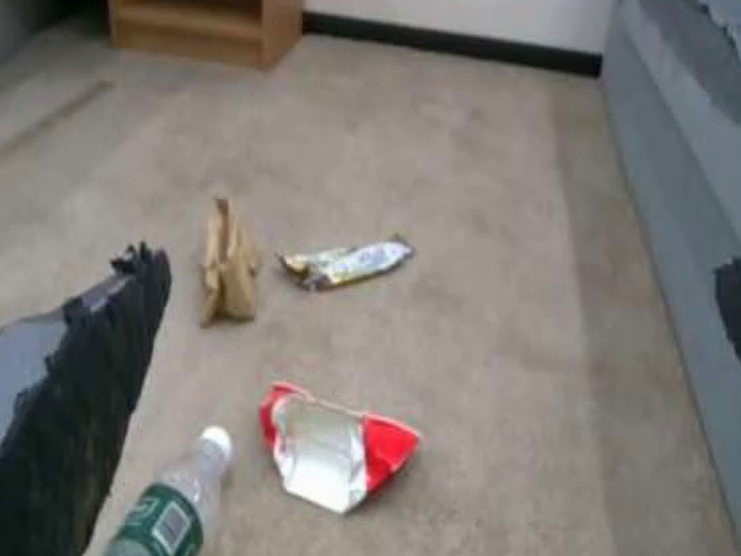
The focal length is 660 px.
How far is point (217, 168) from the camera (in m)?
1.15
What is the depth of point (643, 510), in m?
0.65
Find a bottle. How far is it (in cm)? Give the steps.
Pixel: (152, 552)
Endpoints: (125, 519), (196, 555)
Size in pixels = sqrt((196 - 125)^2 + (555 - 519)^2) = 80 px
Physical size ≈ 5.9 cm
Depth = focal length * physical size / size in pixels = 660 * 5.9 / 80 = 48.7 cm
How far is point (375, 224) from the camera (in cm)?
104.6
